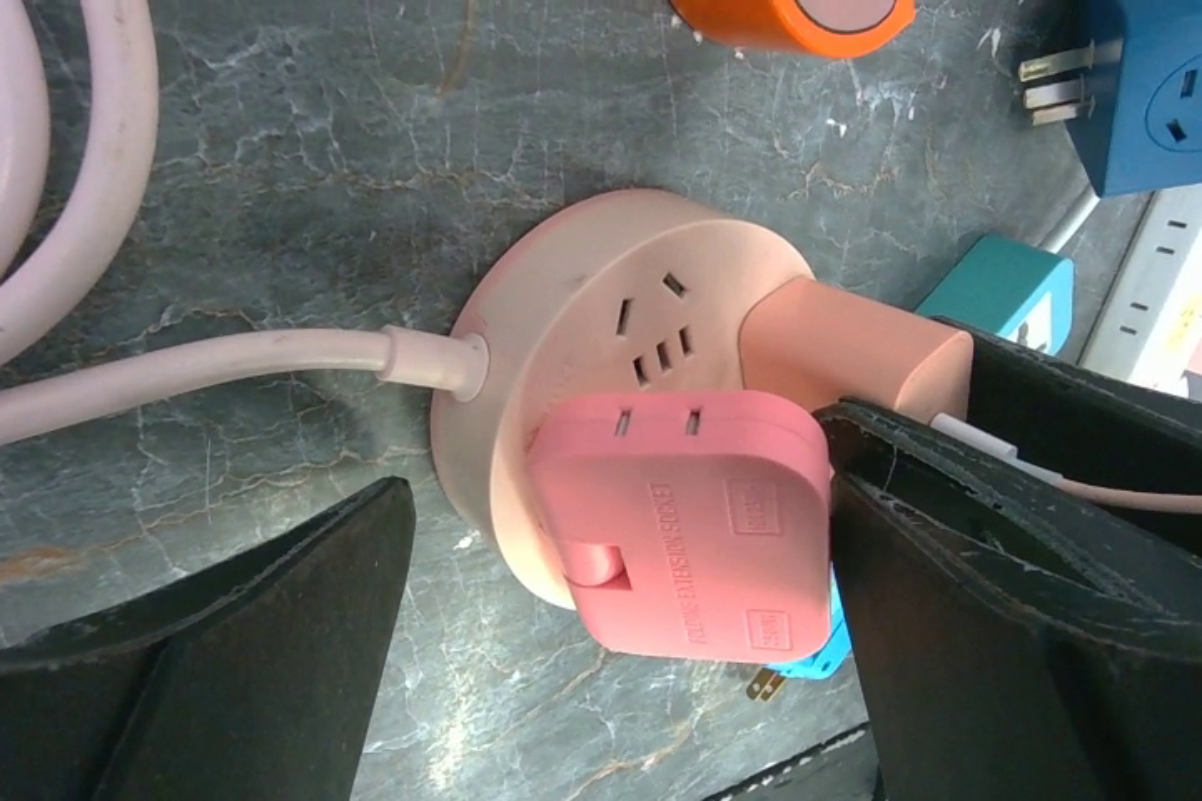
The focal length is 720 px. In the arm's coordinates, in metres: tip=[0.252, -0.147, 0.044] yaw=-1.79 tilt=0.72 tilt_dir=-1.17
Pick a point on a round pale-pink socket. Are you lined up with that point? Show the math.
Round pale-pink socket: pixel (575, 284)
Going straight down, the gripper lands at: (616, 492)
Offset right in the picture ≈ -0.001 m
Offset up in the picture ≈ 0.042 m
Picture right, in the arm's axes = (cos(yaw), sin(yaw)) = (cos(-1.79), sin(-1.79)) = (-0.217, -0.976)
Picture up, in the arm's axes = (-sin(yaw), cos(yaw)) = (0.976, -0.217)
Move = offset right * picture right + offset up * picture up = -0.001 * (-0.217, -0.976) + 0.042 * (0.976, -0.217) = (0.041, -0.008) m
Goal = tip + move = (0.252, -0.147) + (0.041, -0.008) = (0.293, -0.155) m
Distance to move = sqrt(0.041^2 + (-0.008)^2) = 0.042 m
Lined up (within 0.02 m)? 0.042 >= 0.02, so no
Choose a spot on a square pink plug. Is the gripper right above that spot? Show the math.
Square pink plug: pixel (691, 516)
Going straight down, the gripper lands at: (616, 492)
Offset right in the picture ≈ -0.001 m
Offset up in the picture ≈ 0.008 m (measured parallel to the ground, though from here the point appears below the landing spot)
Picture right, in the arm's axes = (cos(yaw), sin(yaw)) = (cos(-1.79), sin(-1.79)) = (-0.217, -0.976)
Picture up, in the arm's axes = (-sin(yaw), cos(yaw)) = (0.976, -0.217)
Move = offset right * picture right + offset up * picture up = -0.001 * (-0.217, -0.976) + 0.008 * (0.976, -0.217) = (0.008, -0.001) m
Goal = tip + move = (0.252, -0.147) + (0.008, -0.001) = (0.260, -0.148) m
Distance to move = sqrt(0.008^2 + (-0.001)^2) = 0.008 m
Lined up (within 0.02 m)? 0.008 < 0.02, so yes
